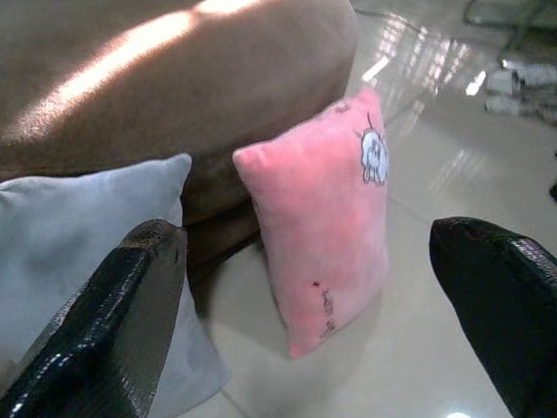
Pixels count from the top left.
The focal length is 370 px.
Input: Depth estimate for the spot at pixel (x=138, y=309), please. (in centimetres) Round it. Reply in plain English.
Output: Maybe 7cm.
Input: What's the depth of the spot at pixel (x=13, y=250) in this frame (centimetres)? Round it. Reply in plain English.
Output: 32cm.
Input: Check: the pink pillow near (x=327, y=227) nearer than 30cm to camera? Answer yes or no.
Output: No
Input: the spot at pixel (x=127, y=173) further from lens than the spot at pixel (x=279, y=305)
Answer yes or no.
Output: No
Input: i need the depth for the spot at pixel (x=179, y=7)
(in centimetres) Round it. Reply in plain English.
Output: Approximately 49cm.
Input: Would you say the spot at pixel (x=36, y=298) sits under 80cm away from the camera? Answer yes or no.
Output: Yes
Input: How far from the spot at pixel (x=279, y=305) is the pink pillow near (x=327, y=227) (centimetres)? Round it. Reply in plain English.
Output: I get 19cm.
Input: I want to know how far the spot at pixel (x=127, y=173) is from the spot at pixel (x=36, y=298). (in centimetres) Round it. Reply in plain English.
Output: Somewhere around 14cm.
